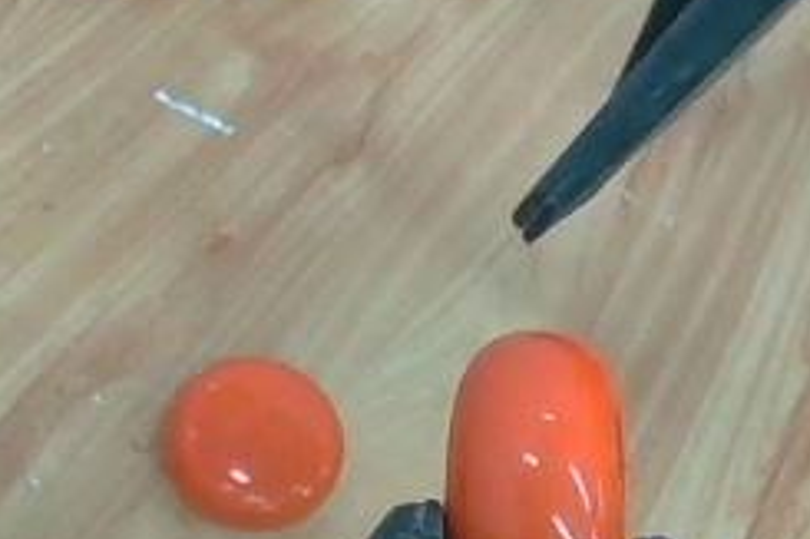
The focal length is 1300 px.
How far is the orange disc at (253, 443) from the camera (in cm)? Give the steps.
Actual span ≈ 4.9 cm
Edge pixels: (160, 443), (342, 443)
Span in pixels = 342 − 160 = 182 px
Depth = focal length × actual span ÷ span in pixels = 1300 × 4.9 ÷ 182 = 35.0 cm
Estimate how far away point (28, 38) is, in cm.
39.5
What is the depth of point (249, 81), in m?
0.42
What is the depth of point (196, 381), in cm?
35.2
